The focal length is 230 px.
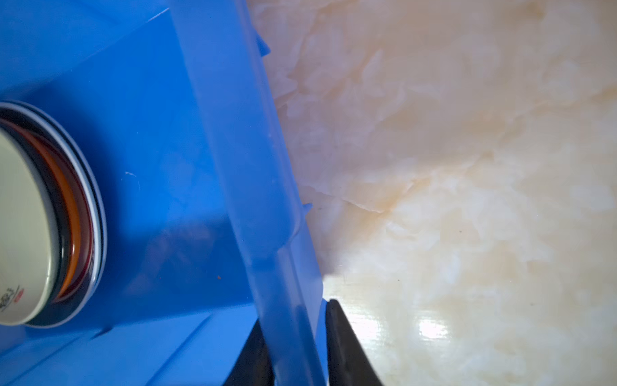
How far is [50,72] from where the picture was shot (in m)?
0.170

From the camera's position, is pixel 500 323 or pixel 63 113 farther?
pixel 63 113

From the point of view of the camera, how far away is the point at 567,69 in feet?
0.409

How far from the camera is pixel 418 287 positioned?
0.156m

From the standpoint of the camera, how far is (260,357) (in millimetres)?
67

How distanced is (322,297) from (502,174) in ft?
0.445

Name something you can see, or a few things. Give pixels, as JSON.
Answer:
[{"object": "bin", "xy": [238, 132]}]

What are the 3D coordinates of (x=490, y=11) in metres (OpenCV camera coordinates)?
(0.102, -0.095, 0.127)

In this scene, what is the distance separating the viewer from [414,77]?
0.455 feet

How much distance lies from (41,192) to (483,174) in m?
0.289

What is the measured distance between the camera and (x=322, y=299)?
6.57 inches

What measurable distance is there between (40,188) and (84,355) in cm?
12.0

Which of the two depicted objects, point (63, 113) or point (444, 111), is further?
point (63, 113)

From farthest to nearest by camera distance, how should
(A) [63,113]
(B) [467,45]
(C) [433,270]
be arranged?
(A) [63,113] > (C) [433,270] > (B) [467,45]

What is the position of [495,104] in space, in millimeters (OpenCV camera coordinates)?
(108, -48, 133)

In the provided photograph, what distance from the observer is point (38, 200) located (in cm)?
15.1

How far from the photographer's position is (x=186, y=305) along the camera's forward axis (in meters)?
0.185

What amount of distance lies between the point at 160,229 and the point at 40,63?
0.145 m
